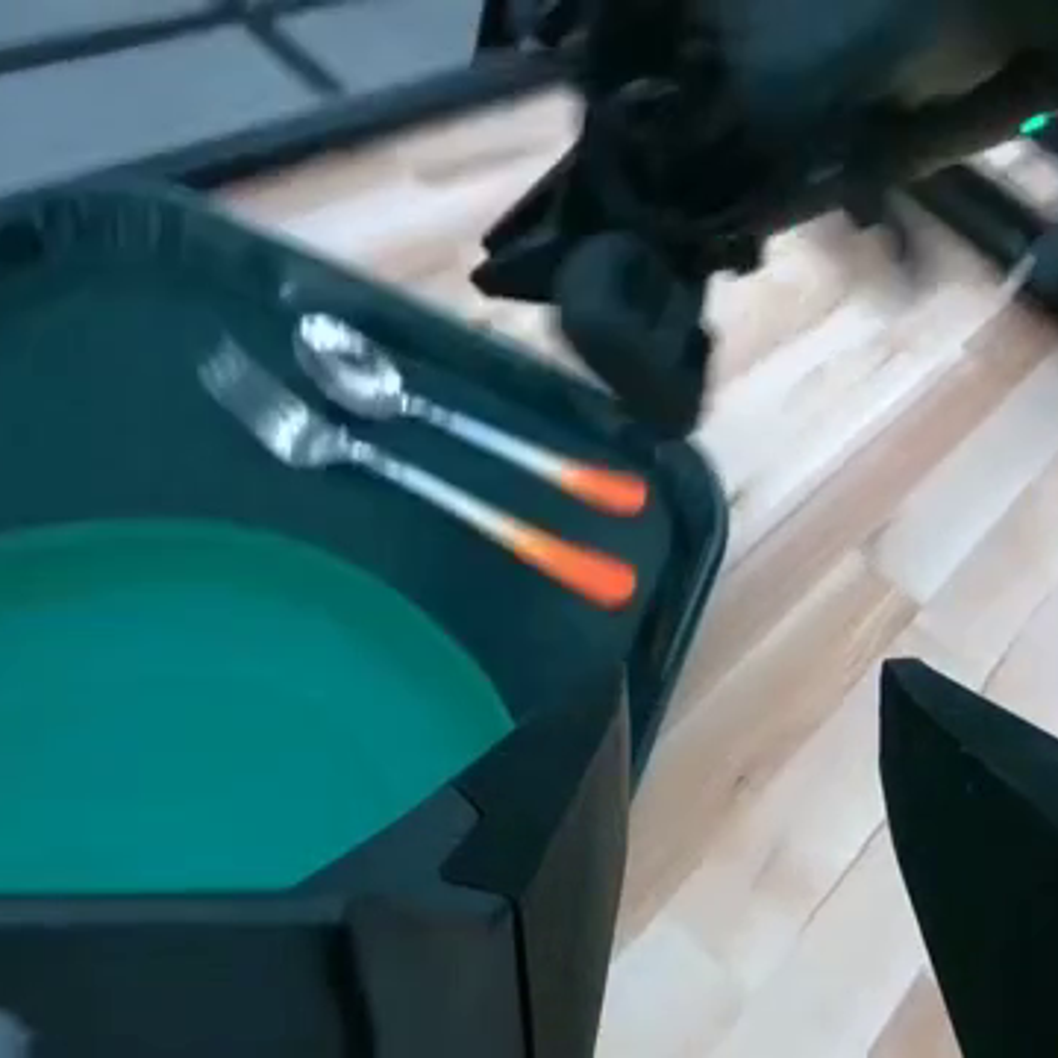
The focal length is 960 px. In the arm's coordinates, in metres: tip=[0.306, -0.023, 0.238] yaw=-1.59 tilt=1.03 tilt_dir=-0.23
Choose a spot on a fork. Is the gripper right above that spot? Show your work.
Fork: pixel (312, 445)
Spot straight below the gripper: (445, 1046)
Error right in the picture ≈ -0.089 m
Error up in the picture ≈ 0.227 m
Picture right, in the arm's axes = (cos(yaw), sin(yaw)) = (cos(-1.59), sin(-1.59)) = (-0.019, -1.000)
Picture up, in the arm's axes = (-sin(yaw), cos(yaw)) = (1.000, -0.019)
Move = error right × picture right + error up × picture up = -0.089 × (-0.019, -1.000) + 0.227 × (1.000, -0.019) = (0.229, 0.085) m
New position = tip + move = (0.306, -0.023) + (0.229, 0.085) = (0.535, 0.062) m
Length of the move = √(0.229² + 0.085²) = 0.244 m
Lined up (within 0.02 m)? 0.244 ≥ 0.02, so no
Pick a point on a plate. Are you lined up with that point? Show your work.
Plate: pixel (116, 706)
Spot straight below the gripper: (445, 1046)
Error right in the picture ≈ -0.124 m
Error up in the picture ≈ 0.093 m
Picture right, in the arm's axes = (cos(yaw), sin(yaw)) = (cos(-1.59), sin(-1.59)) = (-0.019, -1.000)
Picture up, in the arm's axes = (-sin(yaw), cos(yaw)) = (1.000, -0.019)
Move = error right × picture right + error up × picture up = -0.124 × (-0.019, -1.000) + 0.093 × (1.000, -0.019) = (0.095, 0.122) m
New position = tip + move = (0.306, -0.023) + (0.095, 0.122) = (0.401, 0.099) m
Length of the move = √(0.095² + 0.122²) = 0.155 m
Lined up (within 0.02 m)? 0.155 ≥ 0.02, so no
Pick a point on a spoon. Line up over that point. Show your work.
Spoon: pixel (345, 362)
Spot straight below the gripper: (445, 1046)
Error right in the picture ≈ -0.085 m
Error up in the picture ≈ 0.274 m
Picture right, in the arm's axes = (cos(yaw), sin(yaw)) = (cos(-1.59), sin(-1.59)) = (-0.019, -1.000)
Picture up, in the arm's axes = (-sin(yaw), cos(yaw)) = (1.000, -0.019)
Move = error right × picture right + error up × picture up = -0.085 × (-0.019, -1.000) + 0.274 × (1.000, -0.019) = (0.276, 0.080) m
New position = tip + move = (0.306, -0.023) + (0.276, 0.080) = (0.582, 0.057) m
Length of the move = √(0.276² + 0.080²) = 0.287 m
Lined up before the move (within 0.02 m)? 0.287 ≥ 0.02, so no
